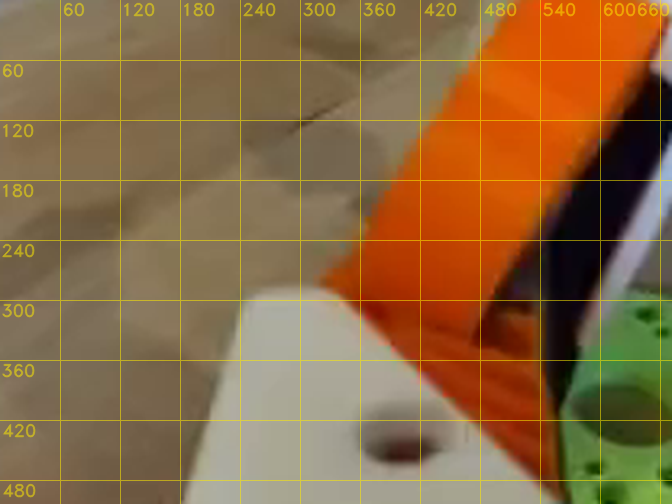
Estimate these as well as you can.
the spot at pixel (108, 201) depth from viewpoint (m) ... 0.425
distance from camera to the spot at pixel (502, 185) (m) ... 0.145
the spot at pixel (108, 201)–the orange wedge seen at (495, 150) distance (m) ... 0.294
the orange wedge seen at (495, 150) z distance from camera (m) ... 0.147
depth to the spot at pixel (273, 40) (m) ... 0.500
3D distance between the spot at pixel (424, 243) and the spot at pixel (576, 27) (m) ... 0.035
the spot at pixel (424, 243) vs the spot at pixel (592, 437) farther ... spot at pixel (592, 437)
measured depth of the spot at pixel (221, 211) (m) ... 0.422
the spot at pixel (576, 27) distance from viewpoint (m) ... 0.151
